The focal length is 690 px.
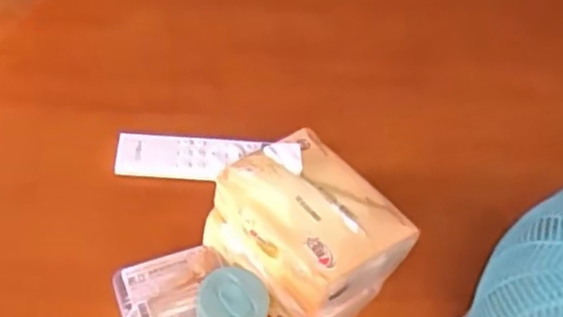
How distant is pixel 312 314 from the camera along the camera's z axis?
492 millimetres

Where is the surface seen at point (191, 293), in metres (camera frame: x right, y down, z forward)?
(-0.068, 0.101, 0.517)

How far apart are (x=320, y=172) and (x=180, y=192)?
144 mm

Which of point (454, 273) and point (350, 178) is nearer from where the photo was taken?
point (350, 178)

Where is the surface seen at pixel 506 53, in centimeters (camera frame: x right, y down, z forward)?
(25.4, -12.0, 80.9)

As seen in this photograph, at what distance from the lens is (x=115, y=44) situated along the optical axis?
27.22 inches

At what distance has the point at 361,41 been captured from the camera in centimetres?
77.4

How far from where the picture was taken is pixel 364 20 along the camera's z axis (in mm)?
804

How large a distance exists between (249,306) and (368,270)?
8.8cm

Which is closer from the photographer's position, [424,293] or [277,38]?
[424,293]

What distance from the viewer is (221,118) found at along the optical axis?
26.70 inches

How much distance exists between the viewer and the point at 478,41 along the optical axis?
32.30 inches

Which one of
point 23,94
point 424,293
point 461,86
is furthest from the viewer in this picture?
point 461,86

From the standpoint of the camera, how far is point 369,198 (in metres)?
0.521

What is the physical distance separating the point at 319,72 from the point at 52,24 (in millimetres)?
290

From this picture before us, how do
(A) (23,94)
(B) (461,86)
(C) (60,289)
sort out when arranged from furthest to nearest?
(B) (461,86) > (A) (23,94) > (C) (60,289)

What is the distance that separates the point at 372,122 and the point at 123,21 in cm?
28.4

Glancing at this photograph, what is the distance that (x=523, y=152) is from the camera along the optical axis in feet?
2.320

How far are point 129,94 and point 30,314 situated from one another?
24.7 cm

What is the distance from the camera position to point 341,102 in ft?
2.337

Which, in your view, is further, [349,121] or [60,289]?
[349,121]

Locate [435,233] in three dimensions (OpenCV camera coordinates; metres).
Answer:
(0.135, 0.066, 0.630)

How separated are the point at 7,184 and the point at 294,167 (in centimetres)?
25.1
